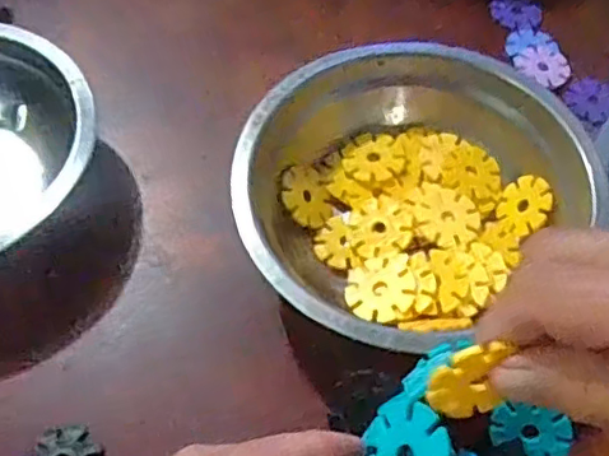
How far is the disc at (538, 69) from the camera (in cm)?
43.3
